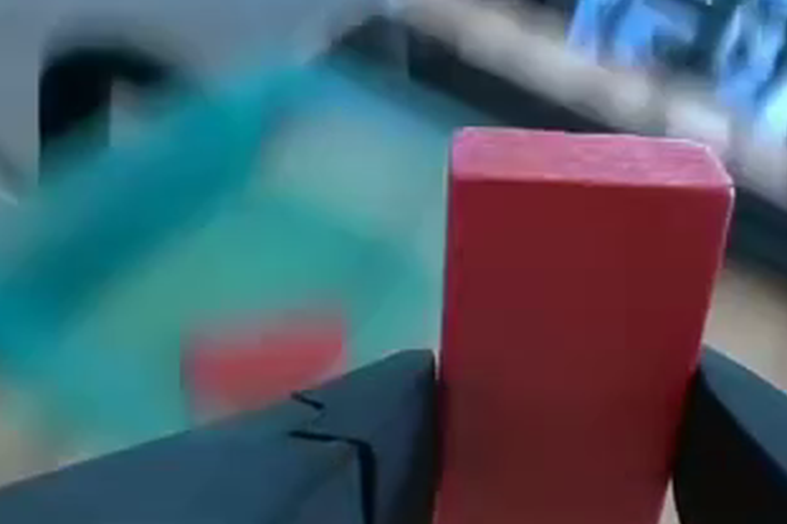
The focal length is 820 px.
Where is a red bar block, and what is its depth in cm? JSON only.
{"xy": [583, 213], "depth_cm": 8.5}
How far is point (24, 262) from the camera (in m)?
0.256
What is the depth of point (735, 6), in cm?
240.4
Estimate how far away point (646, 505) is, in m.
0.100
